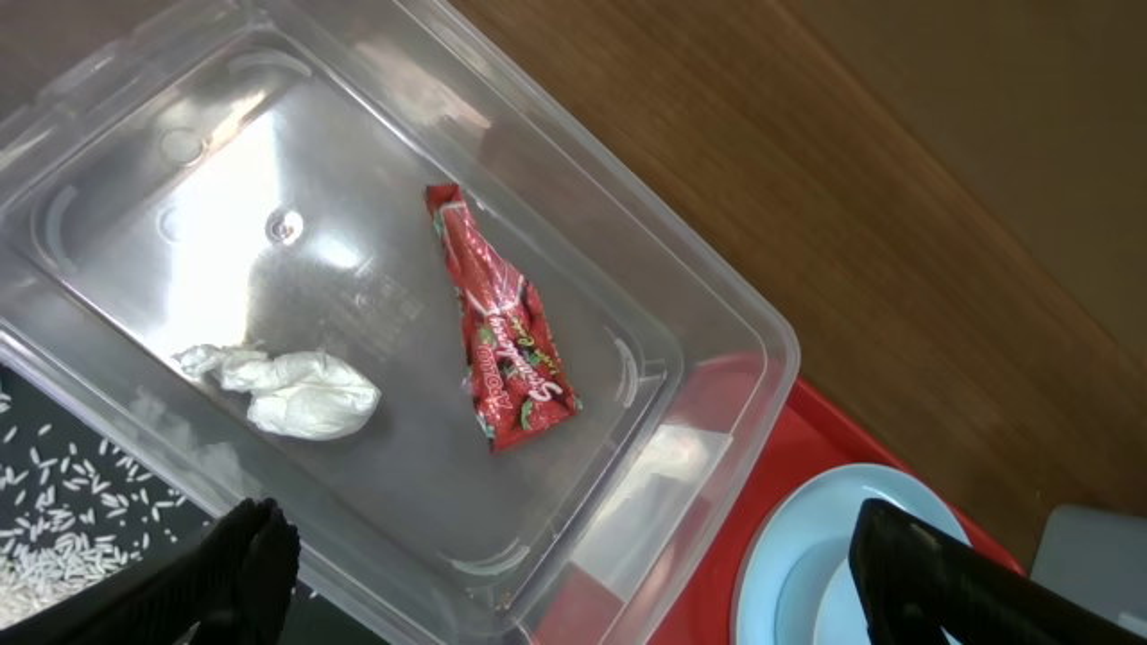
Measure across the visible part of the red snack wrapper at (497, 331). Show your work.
True size ≈ 13.6 cm
Edge pixels: (440, 186), (538, 434)
Size in pixels = √((538 − 440)² + (434 − 186)²) = 267 px
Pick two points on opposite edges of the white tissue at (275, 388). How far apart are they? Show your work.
True size ≈ 3.2 cm
Edge pixels: (274, 432), (277, 357)
Size in pixels = √((277 − 274)² + (432 − 357)²) = 75 px
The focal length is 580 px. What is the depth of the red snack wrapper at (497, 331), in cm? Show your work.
Depth = focal length × true size / size in pixels = 580 × 13.6 / 267 = 29.5 cm
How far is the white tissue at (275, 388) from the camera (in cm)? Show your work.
Depth = focal length × true size / size in pixels = 580 × 3.2 / 75 = 24.7 cm
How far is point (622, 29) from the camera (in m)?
0.375
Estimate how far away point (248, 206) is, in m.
0.281
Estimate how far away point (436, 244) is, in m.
0.306
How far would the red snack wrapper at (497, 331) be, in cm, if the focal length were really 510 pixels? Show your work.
Depth = focal length × true size / size in pixels = 510 × 13.6 / 267 = 26.0 cm
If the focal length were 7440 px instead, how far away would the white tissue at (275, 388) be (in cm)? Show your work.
Depth = focal length × true size / size in pixels = 7440 × 3.2 / 75 = 317.4 cm
